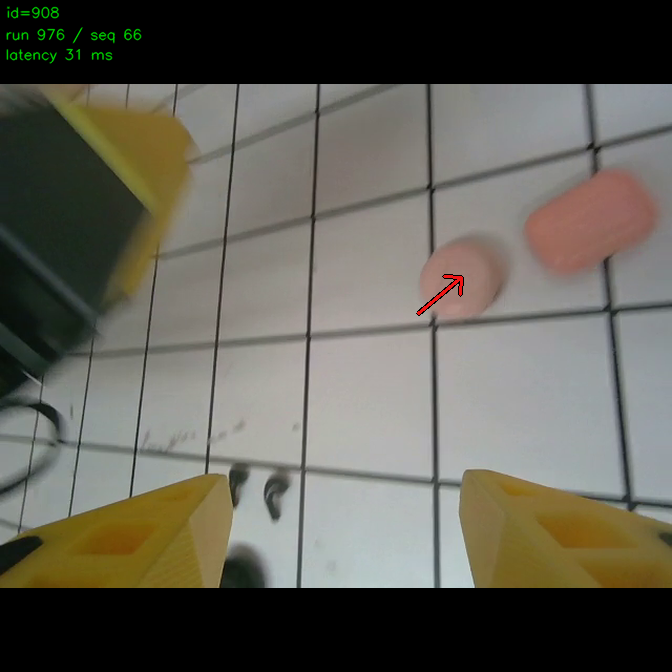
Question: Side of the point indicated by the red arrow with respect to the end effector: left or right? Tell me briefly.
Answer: Right, no doubt.

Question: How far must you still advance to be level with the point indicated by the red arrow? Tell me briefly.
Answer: Around 18 centimetres forward.

